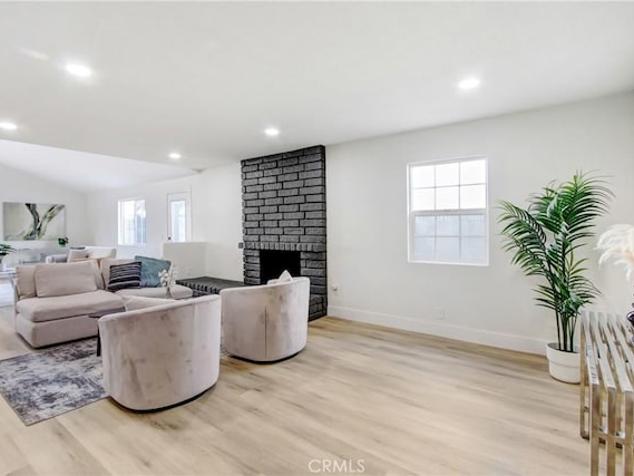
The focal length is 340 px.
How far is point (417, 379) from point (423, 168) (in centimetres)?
235

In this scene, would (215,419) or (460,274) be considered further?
(460,274)

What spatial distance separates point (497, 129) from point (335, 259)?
7.91 feet

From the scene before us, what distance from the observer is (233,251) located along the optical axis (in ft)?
19.4

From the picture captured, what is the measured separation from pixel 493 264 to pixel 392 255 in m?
1.09

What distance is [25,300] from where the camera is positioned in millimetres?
3853

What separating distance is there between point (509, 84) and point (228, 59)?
6.98 ft

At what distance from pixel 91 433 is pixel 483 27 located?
3.28 meters

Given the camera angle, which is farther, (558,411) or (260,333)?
(260,333)

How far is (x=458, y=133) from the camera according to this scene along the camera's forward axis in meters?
3.67

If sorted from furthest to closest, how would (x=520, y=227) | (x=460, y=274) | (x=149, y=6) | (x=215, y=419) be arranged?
(x=460, y=274)
(x=520, y=227)
(x=215, y=419)
(x=149, y=6)

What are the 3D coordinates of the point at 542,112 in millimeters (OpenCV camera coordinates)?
(2108, -1180, 3215)

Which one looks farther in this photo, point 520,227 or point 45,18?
point 520,227

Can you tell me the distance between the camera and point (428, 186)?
3981 millimetres

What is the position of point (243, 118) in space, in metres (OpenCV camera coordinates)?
(-0.75, -1.21, 3.48)

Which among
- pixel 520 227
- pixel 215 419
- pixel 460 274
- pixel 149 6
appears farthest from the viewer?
pixel 460 274

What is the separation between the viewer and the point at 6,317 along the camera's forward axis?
4800 millimetres

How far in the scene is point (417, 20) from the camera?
184cm

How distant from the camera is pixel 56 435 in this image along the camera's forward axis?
2.05m

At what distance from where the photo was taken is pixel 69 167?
26.9 ft

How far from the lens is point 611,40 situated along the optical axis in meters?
2.07

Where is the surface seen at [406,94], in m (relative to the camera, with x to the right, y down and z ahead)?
(0.74, -1.20, 2.86)

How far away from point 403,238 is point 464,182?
896 millimetres
